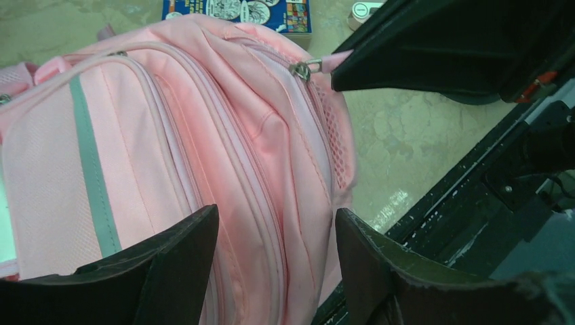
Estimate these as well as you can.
Operator: Quick one: depth of point (450, 79) (centimeters)? Format: JSON
Robot: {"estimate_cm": 14.3}
Operator: Quick one: depth of point (447, 109) (centimeters)? Format: JSON
Robot: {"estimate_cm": 44.3}
Operator: Quick one: depth of point (310, 289) (centimeters)? Format: JSON
Robot: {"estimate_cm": 14.6}
Operator: Quick one: depth of point (443, 189) (centimeters)? Format: JSON
Robot: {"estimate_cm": 41.9}
Operator: Quick one: depth of point (158, 91) (centimeters)? Format: JSON
Robot: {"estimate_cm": 17.6}
Operator: Quick one: depth of point (111, 124) (centimeters)? Format: JSON
Robot: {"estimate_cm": 17.8}
Operator: camera to point (527, 265) distance pls
Measure in centimeters. Format: JSON
Robot: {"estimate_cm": 40.8}
Operator: Tell me the distance between point (447, 109) and point (527, 265). Measure in centimeters. Format: JSON
Robot: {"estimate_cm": 24.8}
